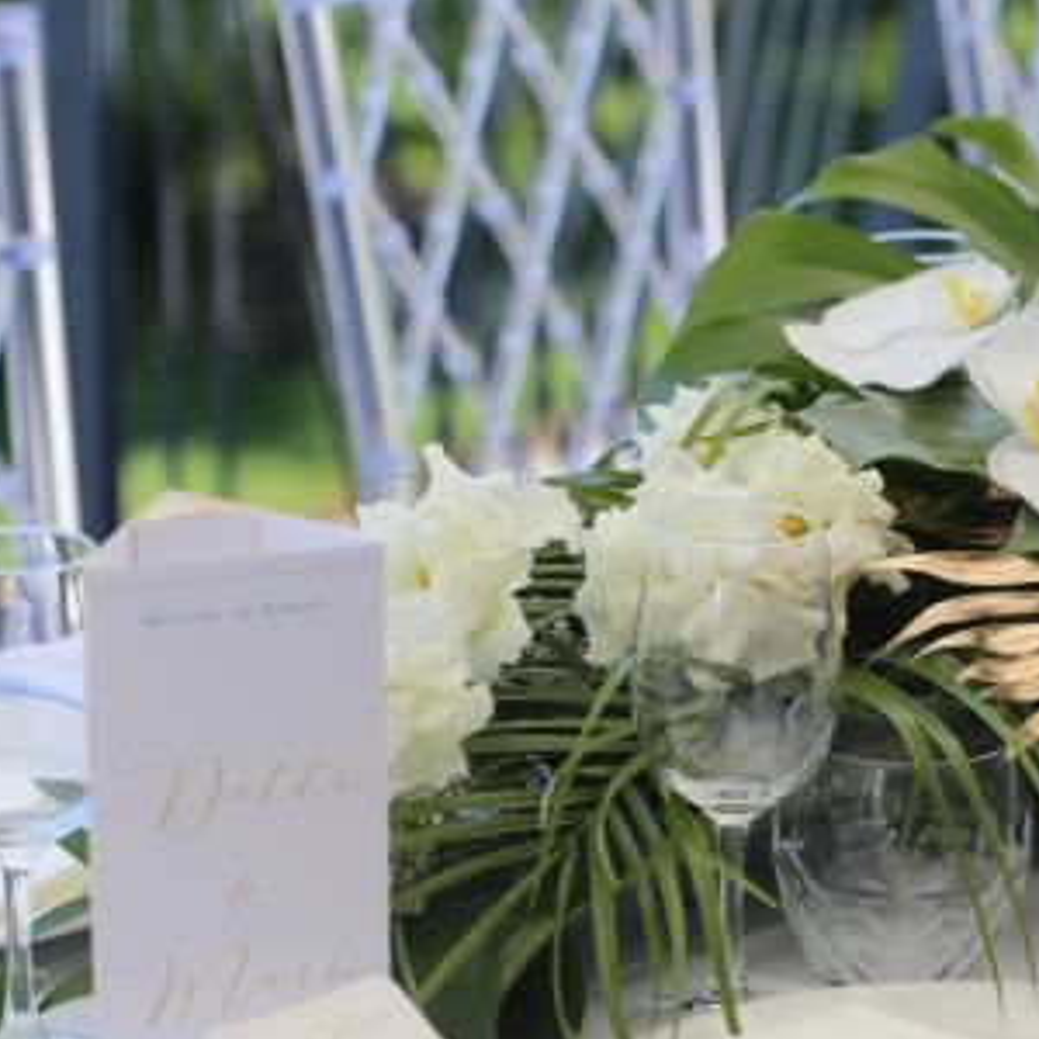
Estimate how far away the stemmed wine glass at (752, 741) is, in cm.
174.1
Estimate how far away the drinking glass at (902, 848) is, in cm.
183.0
